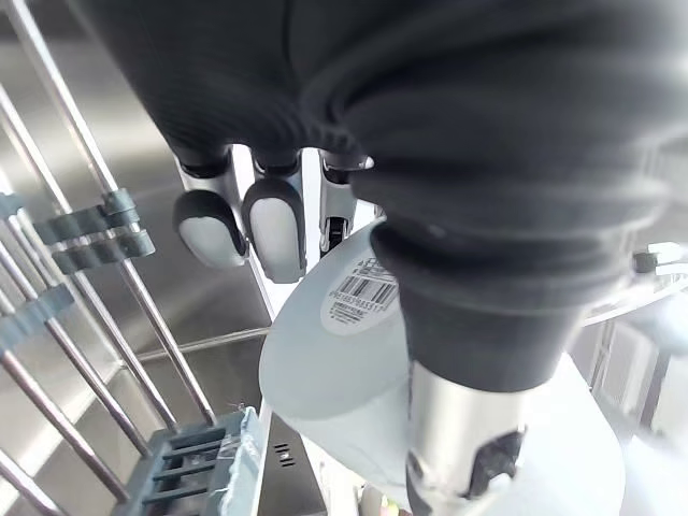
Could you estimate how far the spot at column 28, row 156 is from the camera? The depth is 6.1 in.
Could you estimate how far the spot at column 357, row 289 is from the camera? The depth is 4.4 in.
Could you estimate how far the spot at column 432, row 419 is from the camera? The depth is 2.9 in.
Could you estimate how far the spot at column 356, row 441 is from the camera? The depth is 3.7 in.
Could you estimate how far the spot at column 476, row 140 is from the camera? The depth is 1.9 in.
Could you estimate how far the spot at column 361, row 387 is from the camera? The depth is 3.5 in.
